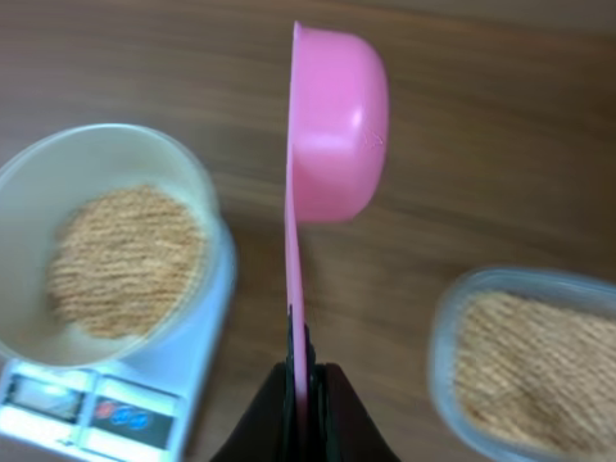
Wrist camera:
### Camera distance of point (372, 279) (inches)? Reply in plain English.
Roughly 13.7 inches from the viewpoint.

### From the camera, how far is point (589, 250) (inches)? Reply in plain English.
Looks like 13.6 inches.

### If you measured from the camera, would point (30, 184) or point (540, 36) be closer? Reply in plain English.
The closer one is point (30, 184).

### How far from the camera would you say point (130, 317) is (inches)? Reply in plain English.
12.0 inches.

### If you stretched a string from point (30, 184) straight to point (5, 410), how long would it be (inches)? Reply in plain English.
Best guess: 6.9 inches.

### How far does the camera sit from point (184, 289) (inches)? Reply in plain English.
It's roughly 12.2 inches from the lens.

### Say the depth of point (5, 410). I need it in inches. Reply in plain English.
12.5 inches, roughly.

